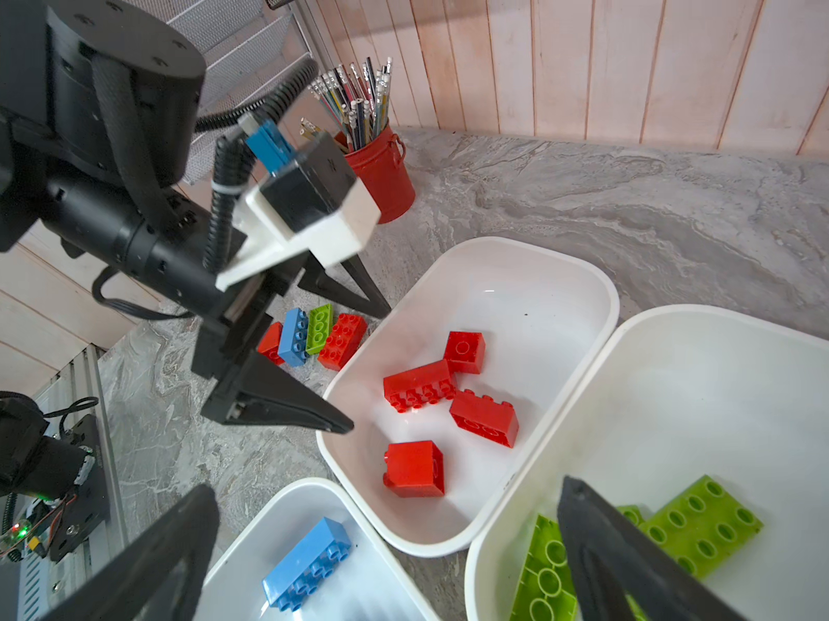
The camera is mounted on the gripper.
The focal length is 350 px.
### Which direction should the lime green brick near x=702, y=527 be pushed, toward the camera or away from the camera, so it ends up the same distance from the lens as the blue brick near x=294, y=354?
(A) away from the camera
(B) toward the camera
A

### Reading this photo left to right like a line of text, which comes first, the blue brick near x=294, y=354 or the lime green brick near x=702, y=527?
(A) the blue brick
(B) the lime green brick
A

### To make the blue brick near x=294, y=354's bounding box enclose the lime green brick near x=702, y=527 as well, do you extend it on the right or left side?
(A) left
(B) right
B

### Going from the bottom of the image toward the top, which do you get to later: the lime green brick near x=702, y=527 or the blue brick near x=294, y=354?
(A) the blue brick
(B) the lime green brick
A

